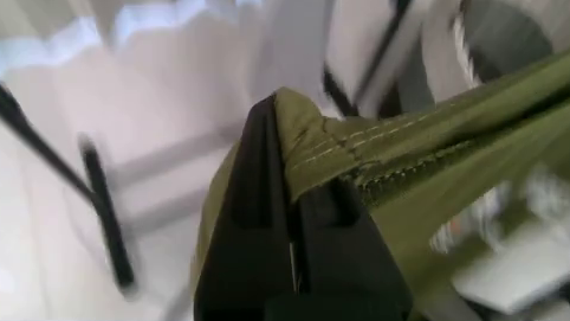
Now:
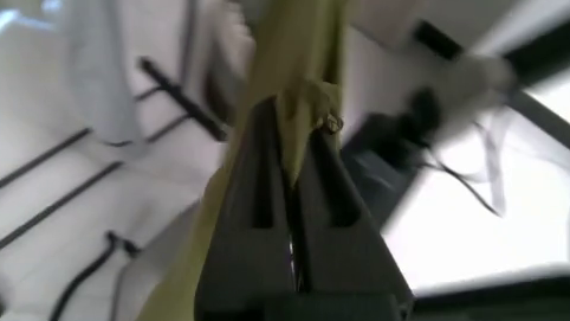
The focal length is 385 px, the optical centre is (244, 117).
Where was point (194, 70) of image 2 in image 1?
[377, 85]
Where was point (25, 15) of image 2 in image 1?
[214, 2]
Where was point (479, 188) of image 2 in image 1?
out of view
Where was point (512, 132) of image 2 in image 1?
out of view
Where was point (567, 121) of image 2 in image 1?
out of view
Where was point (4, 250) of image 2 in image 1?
[148, 232]
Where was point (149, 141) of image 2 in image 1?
hidden
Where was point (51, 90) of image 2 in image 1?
[223, 81]
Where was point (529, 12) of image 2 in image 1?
out of view
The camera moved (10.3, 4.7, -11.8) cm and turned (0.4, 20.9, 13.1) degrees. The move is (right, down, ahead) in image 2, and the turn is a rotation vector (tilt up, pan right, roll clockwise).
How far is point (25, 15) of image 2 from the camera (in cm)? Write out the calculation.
Match in image 1: (214, 2)
Lens distortion: small
With the camera's turn undone = (214, 2) rotated by (-0.4, -20.9, -13.1) degrees = (34, 20)
Parallax in x = 34 − 25 = 9 px, too small to triangulate
Depth ≈ 127.4 cm
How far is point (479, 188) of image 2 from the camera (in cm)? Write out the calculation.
Match in image 1: out of view, so can't triangulate
Depth ≈ 134.3 cm
